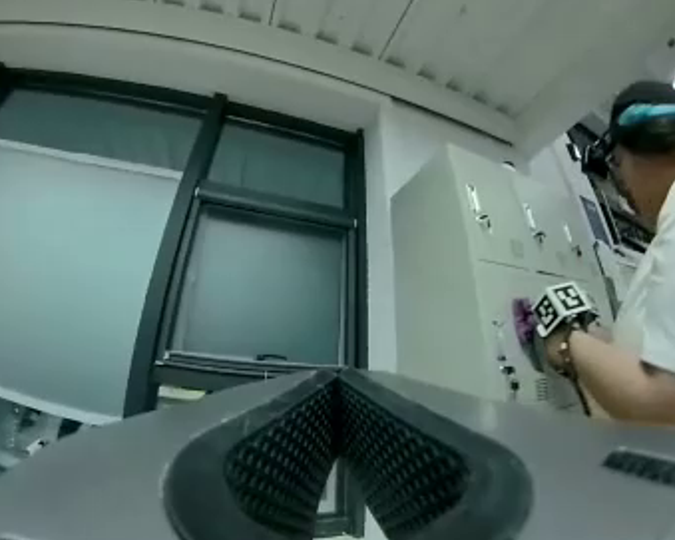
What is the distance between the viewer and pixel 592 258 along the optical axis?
111.0cm

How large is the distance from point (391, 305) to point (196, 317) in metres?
0.84

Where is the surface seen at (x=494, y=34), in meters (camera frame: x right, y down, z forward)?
(1.026, -1.473, 1.442)

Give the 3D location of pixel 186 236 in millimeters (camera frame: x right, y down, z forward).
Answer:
(-690, -144, 1275)

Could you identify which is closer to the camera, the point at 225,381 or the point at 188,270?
the point at 225,381

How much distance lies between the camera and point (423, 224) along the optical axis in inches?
41.96

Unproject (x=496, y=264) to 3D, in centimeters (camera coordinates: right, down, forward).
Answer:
(47.2, -1.0, 83.4)

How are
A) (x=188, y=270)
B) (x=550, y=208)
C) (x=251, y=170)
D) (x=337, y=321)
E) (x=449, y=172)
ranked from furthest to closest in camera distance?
(x=251, y=170)
(x=337, y=321)
(x=188, y=270)
(x=550, y=208)
(x=449, y=172)

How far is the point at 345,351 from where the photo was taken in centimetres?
139.1

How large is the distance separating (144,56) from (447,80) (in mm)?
2000

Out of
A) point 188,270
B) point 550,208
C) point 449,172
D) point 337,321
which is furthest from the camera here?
point 337,321

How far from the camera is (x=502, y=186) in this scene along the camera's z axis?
1.00 metres

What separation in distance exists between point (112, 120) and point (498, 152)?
2.71 m

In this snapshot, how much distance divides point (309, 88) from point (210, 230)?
3.308ft

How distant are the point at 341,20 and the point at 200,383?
6.747ft

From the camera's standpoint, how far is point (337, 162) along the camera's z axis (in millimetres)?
1948

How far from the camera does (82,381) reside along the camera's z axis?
3.235 ft

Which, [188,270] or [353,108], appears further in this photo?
[353,108]

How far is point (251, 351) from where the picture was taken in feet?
4.26

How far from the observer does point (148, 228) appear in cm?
128.4

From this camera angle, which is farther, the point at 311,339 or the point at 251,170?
the point at 251,170

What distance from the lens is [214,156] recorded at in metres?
1.63

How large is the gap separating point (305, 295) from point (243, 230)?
18.02 inches
